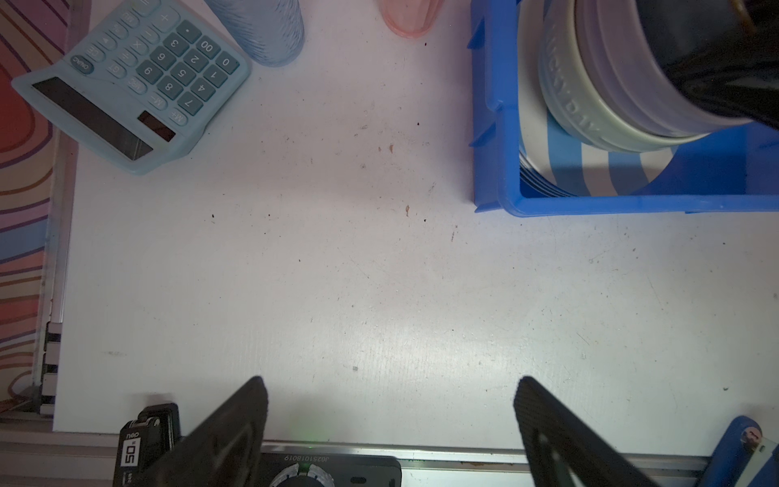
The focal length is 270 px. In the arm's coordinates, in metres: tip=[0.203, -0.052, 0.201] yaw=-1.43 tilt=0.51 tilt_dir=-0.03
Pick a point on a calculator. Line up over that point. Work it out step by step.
Calculator: pixel (134, 93)
Where the gripper would land: (370, 297)
Offset right in the image: about -0.215 m
Offset up in the image: about 0.179 m
Image right, in the arm's axes = (cos(yaw), sin(yaw)) = (cos(-1.43), sin(-1.43)) = (0.140, -0.990)
Image up, in the arm's axes = (-sin(yaw), cos(yaw)) = (0.990, 0.140)
Move = offset right * image right + offset up * image up = -0.215 * (0.140, -0.990) + 0.179 * (0.990, 0.140) = (0.147, 0.238) m
New position = tip + move = (0.203, -0.052) + (0.147, 0.238) = (0.350, 0.186) m
Length of the move = sqrt(0.147^2 + 0.238^2) = 0.280 m
Lined up already (within 0.02 m)? 0.280 >= 0.02, so no
